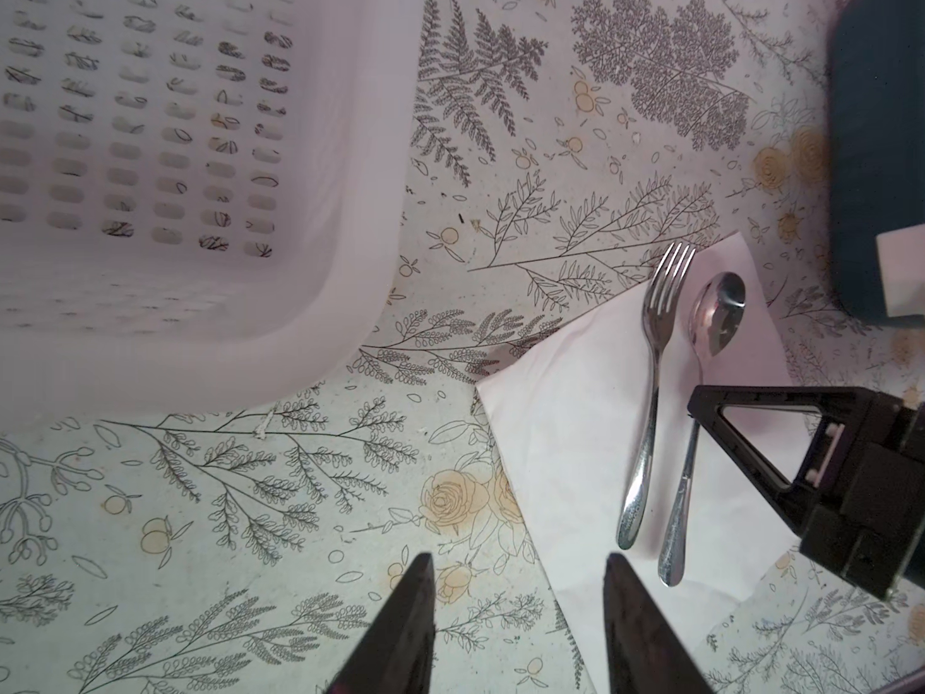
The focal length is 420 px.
Question: Suppose a hand presses on the camera-view right side of the fork at 660,326 and shoves it sideways; will the fork at 660,326 go toward the gripper or away from the gripper?
A. away from the gripper B. toward the gripper
Answer: B.

Question: Of the two sideways gaps around the white perforated basket at 130,133, is the gap to the left border the larger one?
A. yes B. no
Answer: B.

Question: If we cropped this photo down to only its left half, would the silvery spoon at 716,309 still be in it?
A. yes B. no
Answer: B.

